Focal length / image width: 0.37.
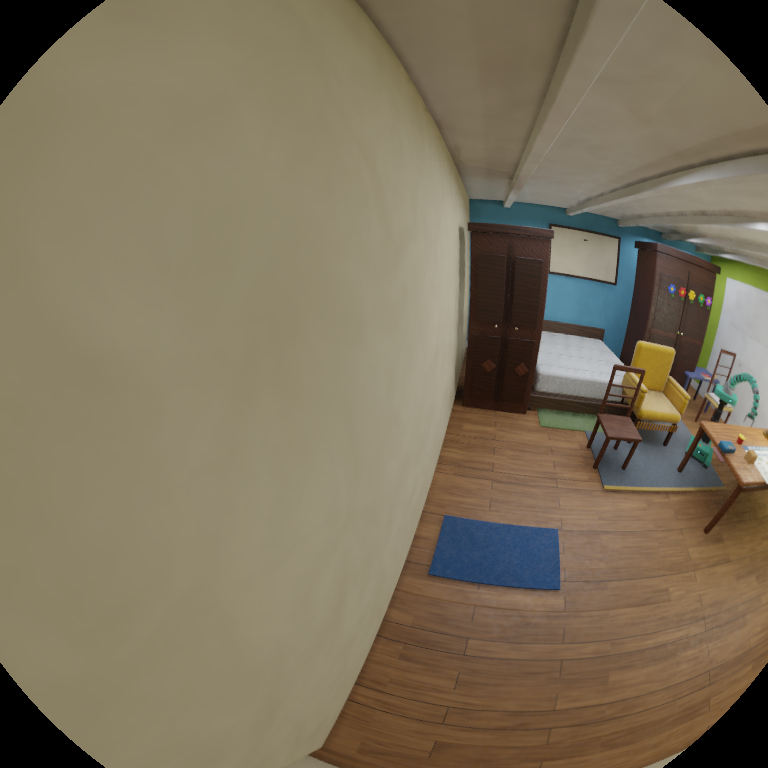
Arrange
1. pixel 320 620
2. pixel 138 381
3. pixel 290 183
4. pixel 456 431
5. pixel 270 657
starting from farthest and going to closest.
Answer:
pixel 456 431
pixel 320 620
pixel 270 657
pixel 290 183
pixel 138 381

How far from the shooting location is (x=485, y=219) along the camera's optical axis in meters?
4.416

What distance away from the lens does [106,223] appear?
137 mm

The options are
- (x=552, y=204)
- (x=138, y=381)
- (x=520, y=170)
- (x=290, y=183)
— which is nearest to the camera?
(x=138, y=381)

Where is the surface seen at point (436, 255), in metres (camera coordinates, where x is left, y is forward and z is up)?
(-0.316, 1.581, 0.772)

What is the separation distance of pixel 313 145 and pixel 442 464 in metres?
2.871

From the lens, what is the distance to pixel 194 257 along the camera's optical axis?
246 mm

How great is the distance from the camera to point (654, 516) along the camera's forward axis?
1.715 m

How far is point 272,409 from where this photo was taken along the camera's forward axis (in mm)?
420

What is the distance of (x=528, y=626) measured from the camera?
127.5 cm

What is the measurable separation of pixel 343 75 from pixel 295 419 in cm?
78.8

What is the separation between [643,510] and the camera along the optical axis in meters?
1.825

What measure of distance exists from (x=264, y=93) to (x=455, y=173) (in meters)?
2.863

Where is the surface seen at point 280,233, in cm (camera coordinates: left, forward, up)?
(15.7, 37.2, 22.8)

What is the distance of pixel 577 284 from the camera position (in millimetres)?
4322

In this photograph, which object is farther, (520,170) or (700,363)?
(700,363)

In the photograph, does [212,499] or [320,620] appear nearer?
[212,499]

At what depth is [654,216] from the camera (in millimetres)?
2274

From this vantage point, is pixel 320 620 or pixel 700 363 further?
pixel 700 363

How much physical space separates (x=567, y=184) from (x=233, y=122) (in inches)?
145.06

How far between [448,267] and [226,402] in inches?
84.93

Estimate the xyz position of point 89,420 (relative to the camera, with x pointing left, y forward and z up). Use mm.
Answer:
(261, 155, -32)

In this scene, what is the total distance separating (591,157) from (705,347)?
18.320 feet
